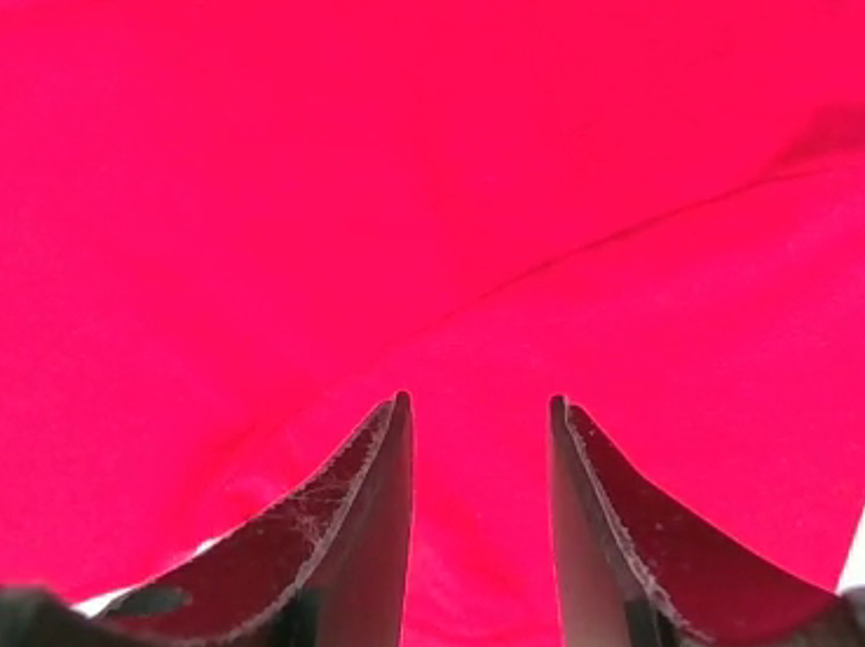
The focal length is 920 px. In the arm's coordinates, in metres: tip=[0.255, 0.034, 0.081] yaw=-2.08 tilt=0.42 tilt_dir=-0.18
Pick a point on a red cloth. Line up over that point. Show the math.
Red cloth: pixel (219, 92)
Spot straight below the gripper: (521, 249)
Error right in the picture ~ -0.067 m
Error up in the picture ~ 0.035 m
Picture right, in the arm's axes = (cos(yaw), sin(yaw)) = (cos(-2.08), sin(-2.08)) = (-0.487, -0.873)
Picture up, in the arm's axes = (-sin(yaw), cos(yaw)) = (0.873, -0.487)
Move = error right * picture right + error up * picture up = -0.067 * (-0.487, -0.873) + 0.035 * (0.873, -0.487) = (0.063, 0.041) m
Target = tip + move = (0.255, 0.034) + (0.063, 0.041) = (0.318, 0.075) m
Length of the move = sqrt(0.063**2 + 0.041**2) = 0.075 m
Already lined up (within 0.02 m)? 0.075 >= 0.02, so no
